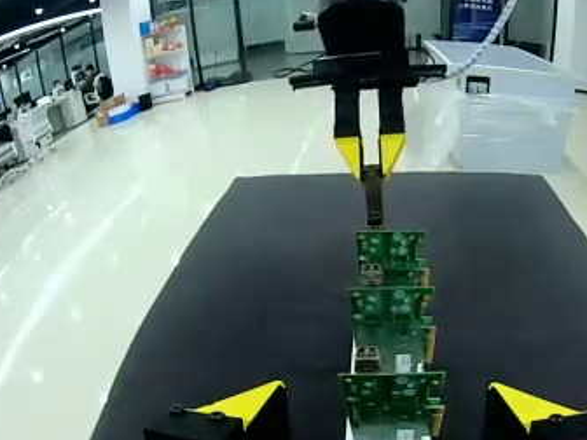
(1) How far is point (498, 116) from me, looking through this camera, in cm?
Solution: around 204.0 cm
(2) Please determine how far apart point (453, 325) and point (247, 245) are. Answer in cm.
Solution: around 35.6 cm
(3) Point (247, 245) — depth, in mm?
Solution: around 617 mm
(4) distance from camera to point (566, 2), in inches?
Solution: around 134.8 in
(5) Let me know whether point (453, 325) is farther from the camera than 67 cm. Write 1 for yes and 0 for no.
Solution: 0
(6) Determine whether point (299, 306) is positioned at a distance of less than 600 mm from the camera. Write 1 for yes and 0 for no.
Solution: 1
